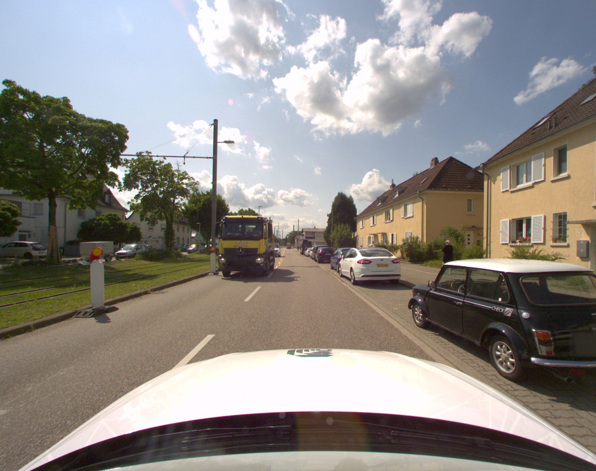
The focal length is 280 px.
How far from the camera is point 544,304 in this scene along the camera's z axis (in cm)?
285

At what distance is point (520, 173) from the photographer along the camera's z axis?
1458 centimetres

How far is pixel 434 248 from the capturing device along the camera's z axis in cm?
2141

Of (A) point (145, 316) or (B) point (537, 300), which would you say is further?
(A) point (145, 316)

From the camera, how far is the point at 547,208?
1247 centimetres

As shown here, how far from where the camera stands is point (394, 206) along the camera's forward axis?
30960 millimetres

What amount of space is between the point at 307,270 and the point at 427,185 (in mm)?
14636

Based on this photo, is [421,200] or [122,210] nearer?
[421,200]

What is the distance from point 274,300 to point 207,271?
9.27 m

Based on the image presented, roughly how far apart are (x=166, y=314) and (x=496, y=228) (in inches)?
691

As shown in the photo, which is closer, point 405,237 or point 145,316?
point 145,316

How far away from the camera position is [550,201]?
1231cm

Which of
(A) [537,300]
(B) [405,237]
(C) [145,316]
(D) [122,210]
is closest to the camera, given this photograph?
(A) [537,300]

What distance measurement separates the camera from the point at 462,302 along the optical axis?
12.7ft

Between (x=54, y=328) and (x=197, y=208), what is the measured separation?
143 ft

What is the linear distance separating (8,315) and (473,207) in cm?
2874

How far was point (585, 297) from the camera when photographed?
3.09 m

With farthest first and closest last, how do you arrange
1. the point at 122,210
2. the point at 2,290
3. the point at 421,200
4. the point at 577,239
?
the point at 122,210, the point at 421,200, the point at 577,239, the point at 2,290

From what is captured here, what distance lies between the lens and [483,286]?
3679 millimetres

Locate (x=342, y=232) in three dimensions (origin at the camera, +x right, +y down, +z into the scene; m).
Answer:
(8.21, -0.52, 50.46)

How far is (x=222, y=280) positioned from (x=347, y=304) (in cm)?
750

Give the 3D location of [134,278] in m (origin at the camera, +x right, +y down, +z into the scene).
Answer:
(-7.99, 2.11, 13.69)

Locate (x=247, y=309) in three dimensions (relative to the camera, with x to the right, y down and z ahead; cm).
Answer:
(-123, 182, 677)
